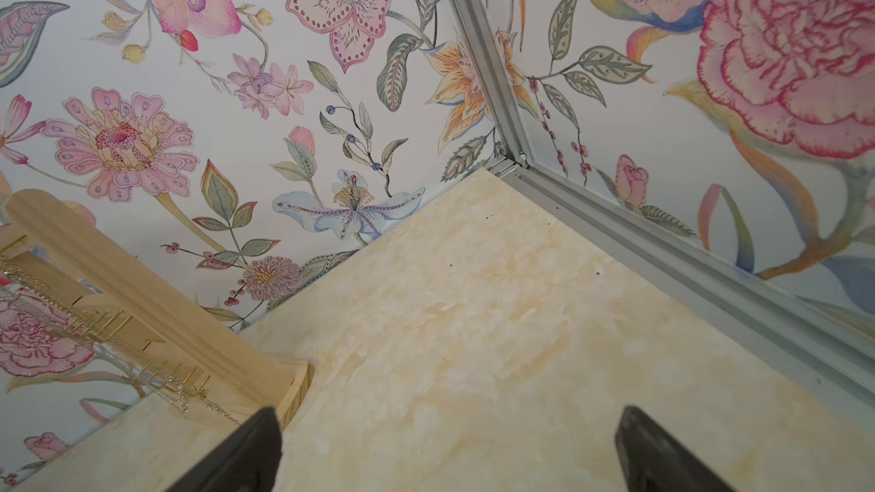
Is the pale wooden jewelry display stand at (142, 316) positioned less than 0.43 m from the arm's fingertips? (yes/no) Answer: yes
